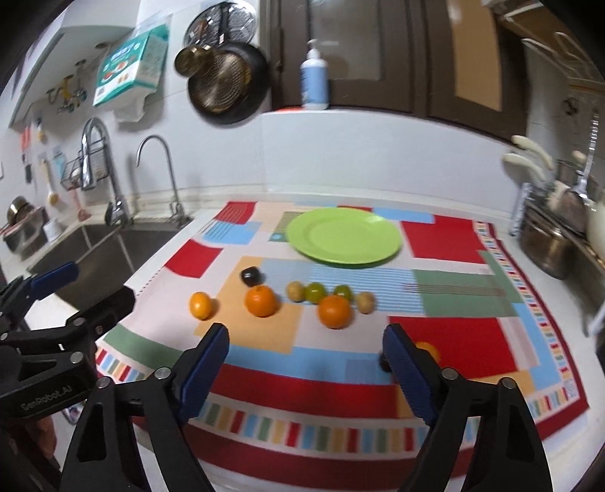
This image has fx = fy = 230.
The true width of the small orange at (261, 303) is 4 centimeters.
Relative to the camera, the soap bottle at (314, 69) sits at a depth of 39 centimeters.
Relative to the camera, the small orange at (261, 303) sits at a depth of 28 centimeters.
